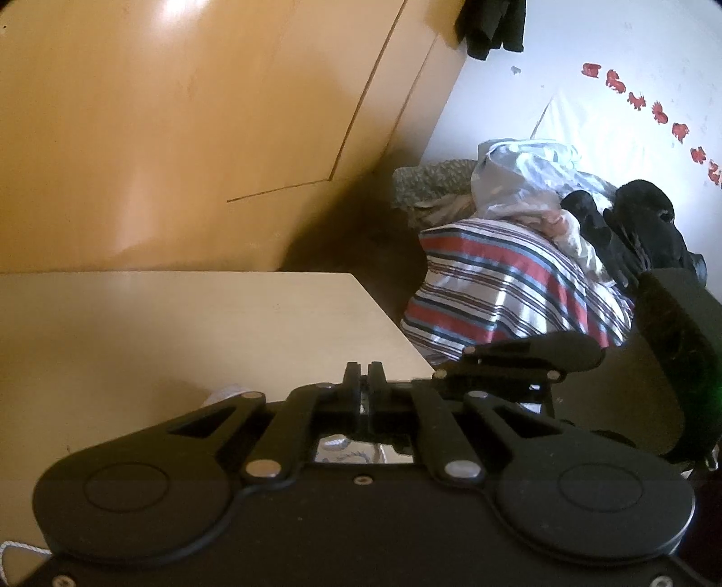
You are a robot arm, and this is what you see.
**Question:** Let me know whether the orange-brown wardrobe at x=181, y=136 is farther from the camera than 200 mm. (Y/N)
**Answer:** Y.

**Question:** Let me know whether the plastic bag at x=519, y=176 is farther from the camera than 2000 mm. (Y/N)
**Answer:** N.

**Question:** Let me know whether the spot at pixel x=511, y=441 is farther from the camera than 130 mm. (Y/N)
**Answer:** N.

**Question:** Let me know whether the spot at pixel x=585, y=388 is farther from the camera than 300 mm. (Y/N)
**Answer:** N.

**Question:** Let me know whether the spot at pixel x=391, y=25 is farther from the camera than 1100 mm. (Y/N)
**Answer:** N.

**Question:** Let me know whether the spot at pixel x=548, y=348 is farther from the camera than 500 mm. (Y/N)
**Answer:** N.

